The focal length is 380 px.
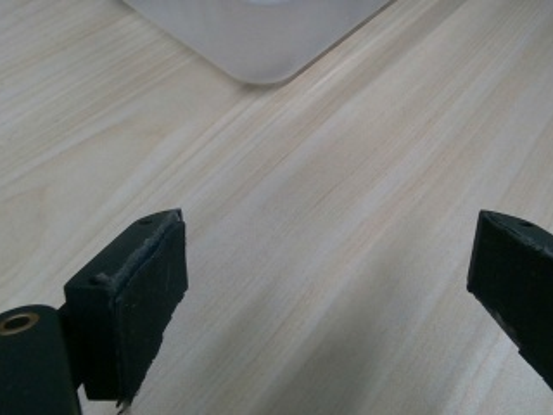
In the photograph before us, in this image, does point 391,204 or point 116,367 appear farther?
point 391,204

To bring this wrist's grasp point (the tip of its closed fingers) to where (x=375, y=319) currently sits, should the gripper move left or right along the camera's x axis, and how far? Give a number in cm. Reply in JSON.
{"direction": "right", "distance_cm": 2.0}

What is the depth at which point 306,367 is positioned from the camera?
0.12 metres

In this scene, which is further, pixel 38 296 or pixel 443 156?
pixel 443 156

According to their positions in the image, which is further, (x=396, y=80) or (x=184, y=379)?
(x=396, y=80)

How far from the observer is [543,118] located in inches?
6.96

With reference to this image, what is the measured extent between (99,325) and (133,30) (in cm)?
18.7

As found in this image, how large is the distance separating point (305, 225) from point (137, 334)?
0.295 ft

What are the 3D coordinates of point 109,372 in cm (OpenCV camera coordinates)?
(-2.8, 2.8, 6.5)

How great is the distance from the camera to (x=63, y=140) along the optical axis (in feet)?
0.56

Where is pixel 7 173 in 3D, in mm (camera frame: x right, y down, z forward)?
(-112, -14, 162)

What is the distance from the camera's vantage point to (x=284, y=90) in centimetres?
18.5

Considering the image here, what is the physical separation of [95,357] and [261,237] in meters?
0.09

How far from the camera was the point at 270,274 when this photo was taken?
141mm

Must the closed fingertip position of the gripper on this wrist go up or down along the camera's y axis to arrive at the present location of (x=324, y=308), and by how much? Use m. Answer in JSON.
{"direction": "down", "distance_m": 0.029}

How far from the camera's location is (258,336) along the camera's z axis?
130 mm

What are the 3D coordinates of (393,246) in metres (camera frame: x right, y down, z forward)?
(0.046, 0.015, 0.146)

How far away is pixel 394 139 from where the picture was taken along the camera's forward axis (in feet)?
0.56

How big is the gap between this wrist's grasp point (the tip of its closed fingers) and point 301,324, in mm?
39

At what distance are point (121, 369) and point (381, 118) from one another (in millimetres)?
152

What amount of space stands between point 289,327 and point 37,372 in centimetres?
9.0

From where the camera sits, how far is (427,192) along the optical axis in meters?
0.16

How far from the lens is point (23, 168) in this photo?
0.536 feet

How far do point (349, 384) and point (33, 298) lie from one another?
0.376ft

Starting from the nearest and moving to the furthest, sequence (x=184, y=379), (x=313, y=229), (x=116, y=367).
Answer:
(x=116, y=367), (x=184, y=379), (x=313, y=229)

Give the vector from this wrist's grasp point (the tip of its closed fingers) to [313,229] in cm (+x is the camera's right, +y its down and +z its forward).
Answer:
(-0.1, 0.1, 3.7)

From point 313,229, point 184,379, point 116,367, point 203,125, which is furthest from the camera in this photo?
point 203,125
